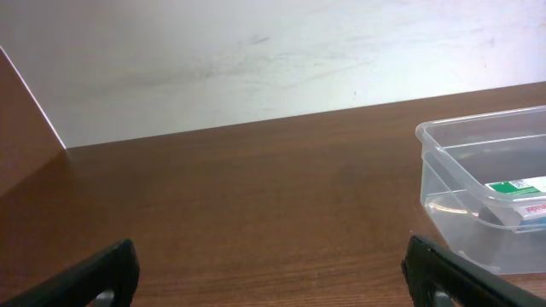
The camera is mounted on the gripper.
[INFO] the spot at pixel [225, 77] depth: 58.2 centimetres.
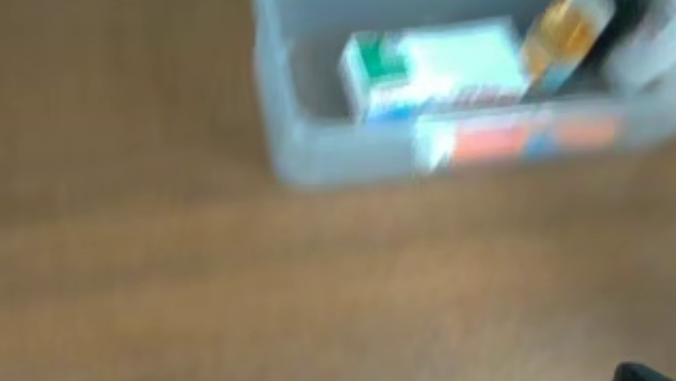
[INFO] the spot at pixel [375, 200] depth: 46.1 centimetres.
